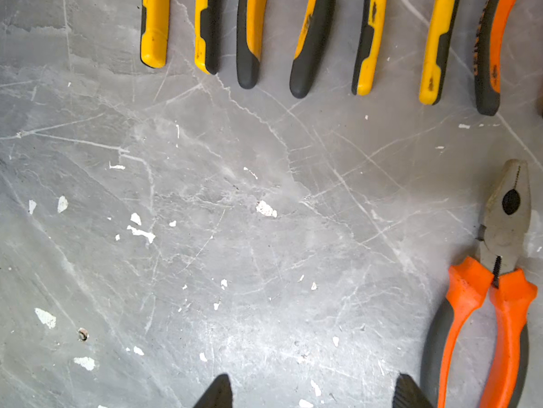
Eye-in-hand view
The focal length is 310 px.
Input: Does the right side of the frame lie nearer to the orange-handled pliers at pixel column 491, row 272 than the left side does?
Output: yes
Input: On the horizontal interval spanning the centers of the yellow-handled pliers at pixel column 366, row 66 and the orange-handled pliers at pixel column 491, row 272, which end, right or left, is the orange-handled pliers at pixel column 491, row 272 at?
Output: right
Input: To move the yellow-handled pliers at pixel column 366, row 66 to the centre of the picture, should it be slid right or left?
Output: left
